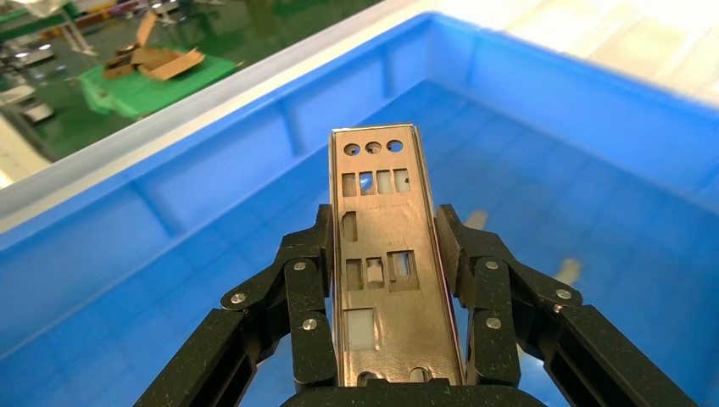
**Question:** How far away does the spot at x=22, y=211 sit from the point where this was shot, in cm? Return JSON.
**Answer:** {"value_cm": 28.3}

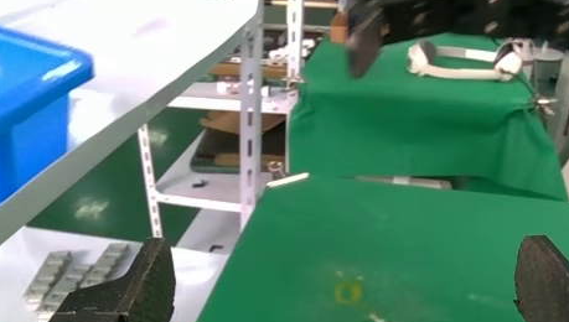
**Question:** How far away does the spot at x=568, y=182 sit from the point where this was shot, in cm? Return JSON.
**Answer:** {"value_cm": 193.0}

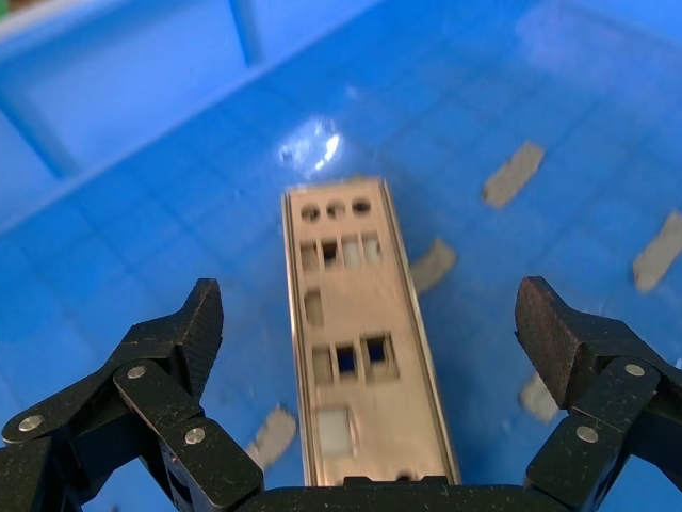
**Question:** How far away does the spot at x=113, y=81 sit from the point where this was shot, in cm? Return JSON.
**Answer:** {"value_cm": 21.3}

